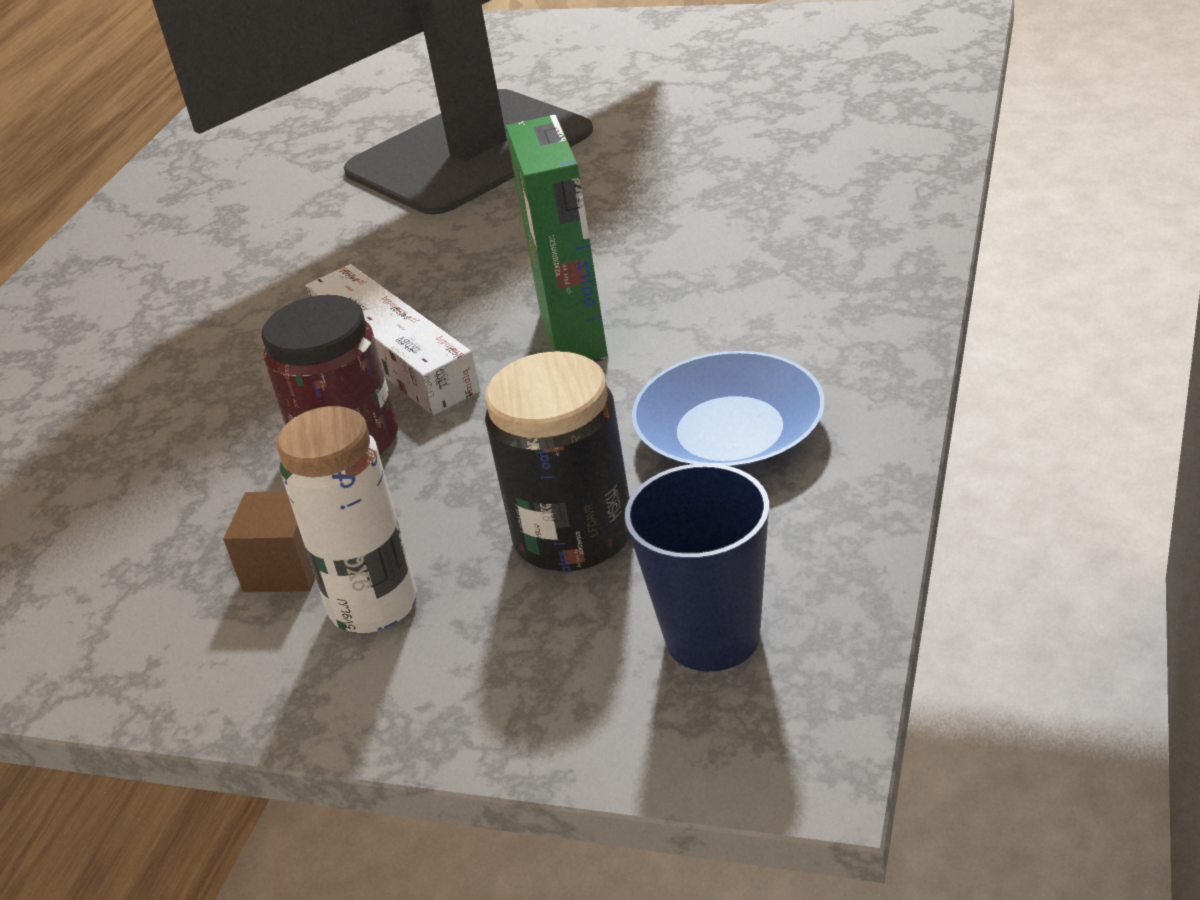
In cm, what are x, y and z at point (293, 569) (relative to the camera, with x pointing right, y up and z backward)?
(-21.0, -8.2, -105.6)

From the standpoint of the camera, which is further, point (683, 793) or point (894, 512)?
point (894, 512)

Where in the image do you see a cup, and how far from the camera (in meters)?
[707,584], 0.898 meters

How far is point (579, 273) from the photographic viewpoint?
1.192m

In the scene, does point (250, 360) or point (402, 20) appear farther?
point (402, 20)

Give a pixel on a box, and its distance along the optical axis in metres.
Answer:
(407,342), 1.230 metres

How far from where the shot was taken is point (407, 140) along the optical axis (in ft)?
5.236

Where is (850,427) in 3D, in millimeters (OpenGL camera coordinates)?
(184, 17, -1131)

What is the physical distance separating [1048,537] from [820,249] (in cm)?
107.6

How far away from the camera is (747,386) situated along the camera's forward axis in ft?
3.853

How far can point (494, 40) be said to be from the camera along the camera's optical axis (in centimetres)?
180.2

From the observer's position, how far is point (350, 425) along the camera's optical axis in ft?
3.136

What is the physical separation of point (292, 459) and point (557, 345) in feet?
1.110

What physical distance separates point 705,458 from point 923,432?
0.159 metres

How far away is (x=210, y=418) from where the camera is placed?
125.4cm

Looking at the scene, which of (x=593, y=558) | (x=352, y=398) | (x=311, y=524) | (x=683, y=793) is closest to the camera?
(x=683, y=793)

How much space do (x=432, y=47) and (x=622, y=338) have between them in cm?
40.4

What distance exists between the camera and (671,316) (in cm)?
128.2

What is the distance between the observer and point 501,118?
1.549m
